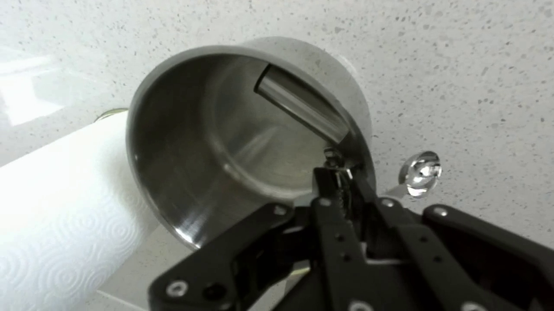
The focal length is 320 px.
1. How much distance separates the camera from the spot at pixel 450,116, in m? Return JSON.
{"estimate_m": 0.249}
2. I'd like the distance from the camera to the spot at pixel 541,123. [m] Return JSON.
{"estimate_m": 0.233}
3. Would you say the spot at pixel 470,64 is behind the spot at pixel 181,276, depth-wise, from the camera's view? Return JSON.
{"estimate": true}
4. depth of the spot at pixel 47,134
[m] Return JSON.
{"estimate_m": 0.401}
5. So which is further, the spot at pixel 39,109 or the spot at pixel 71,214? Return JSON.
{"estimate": "spot at pixel 39,109"}
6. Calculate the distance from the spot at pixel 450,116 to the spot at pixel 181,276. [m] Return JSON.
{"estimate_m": 0.237}
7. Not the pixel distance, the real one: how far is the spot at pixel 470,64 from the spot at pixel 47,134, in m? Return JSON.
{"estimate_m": 0.464}
